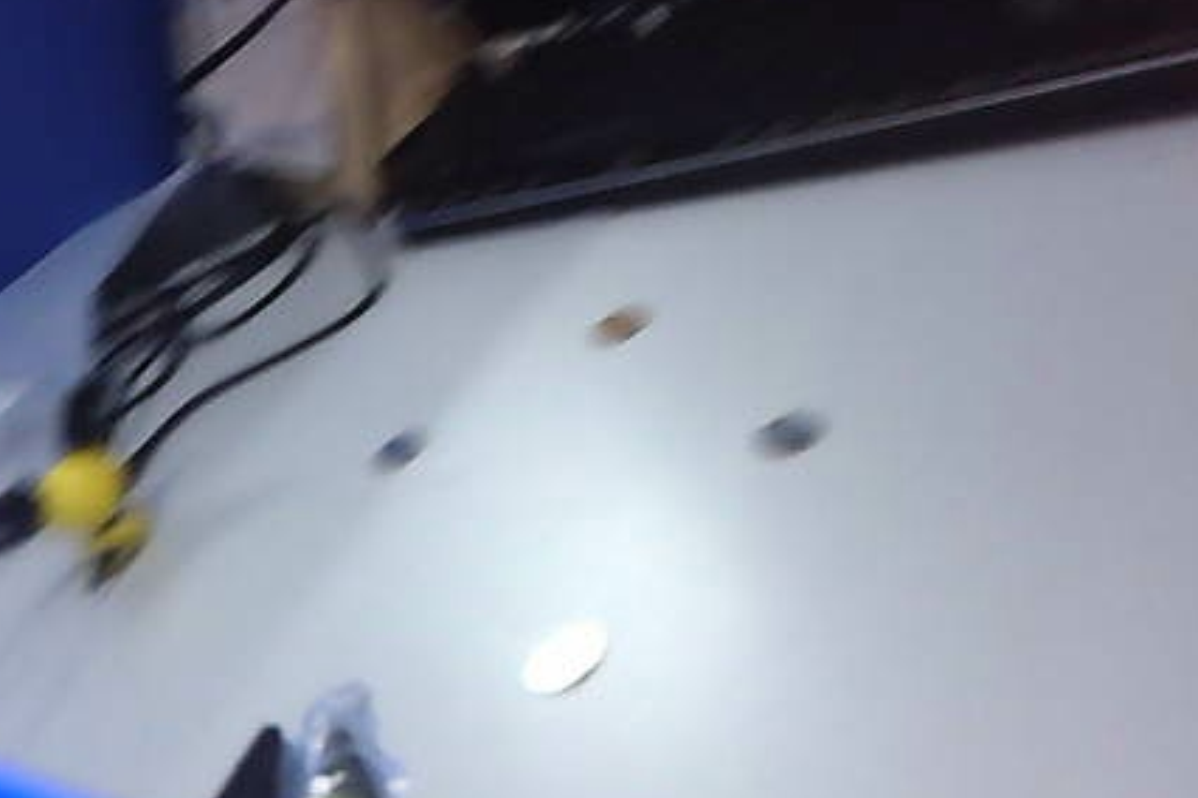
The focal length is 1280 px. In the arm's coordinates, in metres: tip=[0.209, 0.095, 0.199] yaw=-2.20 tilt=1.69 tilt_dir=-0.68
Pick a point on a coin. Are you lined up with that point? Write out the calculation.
Coin: at (625, 324)
Going straight down, the gripper lands: below the picture
Gap right in the picture ≈ 0.011 m
Gap up in the picture ≈ 0.368 m
Picture right, in the arm's axes = (cos(yaw), sin(yaw)) = (cos(-2.20), sin(-2.20)) = (-0.589, -0.808)
Picture up, in the arm's axes = (-sin(yaw), cos(yaw)) = (0.808, -0.589)
Move = gap right · picture right + gap up · picture up = 0.011 · (-0.589, -0.808) + 0.368 · (0.808, -0.589) = (0.291, -0.226) m
Goal = tip + move = (0.209, 0.095) + (0.291, -0.226) = (0.500, -0.131) m
Length of the move = √(0.291² + (-0.226)²) = 0.368 m
Lined up (within 0.02 m)? 0.368 ≥ 0.02, so no
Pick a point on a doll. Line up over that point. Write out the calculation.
Doll: at (82, 490)
Going straight down, the gripper lands: below the picture
Gap right in the picture ≈ -0.198 m
Gap up in the picture ≈ 0.327 m
Picture right, in the arm's axes = (cos(yaw), sin(yaw)) = (cos(-2.20), sin(-2.20)) = (-0.589, -0.808)
Picture up, in the arm's axes = (-sin(yaw), cos(yaw)) = (0.808, -0.589)
Move = gap right · picture right + gap up · picture up = -0.198 · (-0.589, -0.808) + 0.327 · (0.808, -0.589) = (0.381, -0.033) m
Goal = tip + move = (0.209, 0.095) + (0.381, -0.033) = (0.590, 0.062) m
Length of the move = √(0.381² + (-0.033)²) = 0.382 m
Lined up to begin with (within 0.02 m)? 0.382 ≥ 0.02, so no
